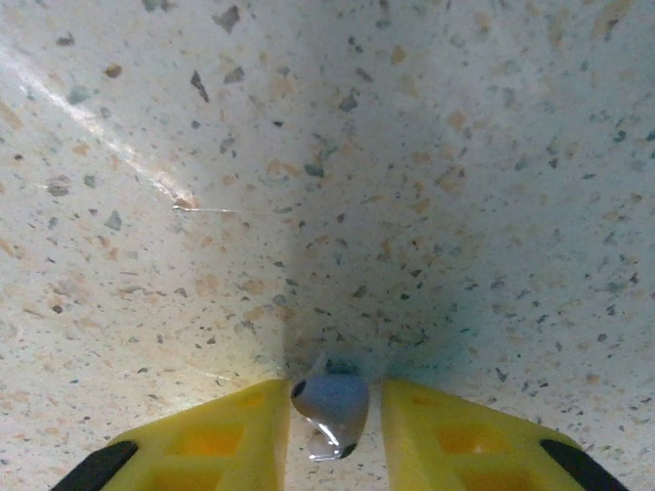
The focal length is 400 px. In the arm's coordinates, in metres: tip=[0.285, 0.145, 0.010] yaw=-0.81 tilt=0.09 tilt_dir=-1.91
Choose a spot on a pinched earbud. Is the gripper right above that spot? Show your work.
Pinched earbud: pixel (333, 401)
Where the gripper would land: (334, 398)
Offset right in the image ≈ -0.001 m
Offset up in the image ≈ 0.006 m
Image right, in the arm's axes = (cos(yaw), sin(yaw)) = (cos(-0.81), sin(-0.81)) = (0.689, -0.724)
Image up, in the arm's axes = (-sin(yaw), cos(yaw)) = (0.724, 0.689)
Move = offset right × image right + offset up × image up = -0.001 × (0.689, -0.724) + 0.006 × (0.724, 0.689) = (0.004, 0.005) m
Goal = tip + move = (0.285, 0.145) + (0.004, 0.005) = (0.289, 0.150) m
Distance to move = √(0.004² + 0.005²) = 0.006 m
Lined up (within 0.02 m)? 0.006 < 0.02, so yes
